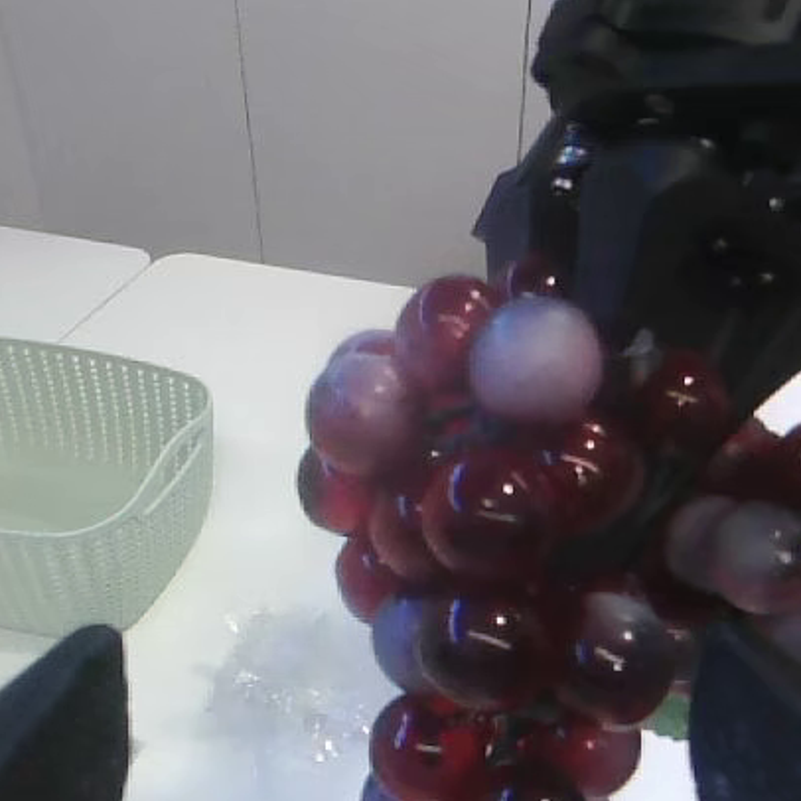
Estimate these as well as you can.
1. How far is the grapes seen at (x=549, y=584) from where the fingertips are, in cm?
Something like 4.6 centimetres.
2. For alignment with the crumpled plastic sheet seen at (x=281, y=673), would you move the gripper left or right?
Left, as far as I can tell.
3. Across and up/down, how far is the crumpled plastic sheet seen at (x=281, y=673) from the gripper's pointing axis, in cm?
The gripper should go 6.2 centimetres to the left and 22.7 centimetres down.
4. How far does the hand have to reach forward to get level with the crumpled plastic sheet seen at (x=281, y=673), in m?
About 0.327 metres along the axis.
